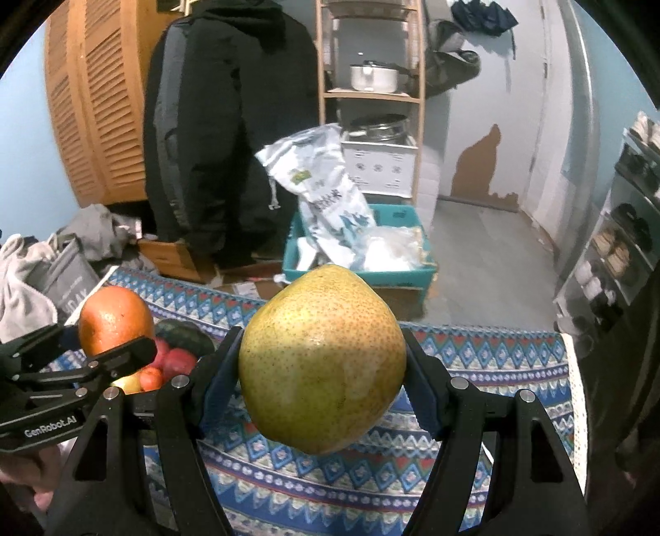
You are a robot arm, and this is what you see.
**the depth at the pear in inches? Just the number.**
3.0

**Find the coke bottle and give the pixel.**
no coke bottle in view

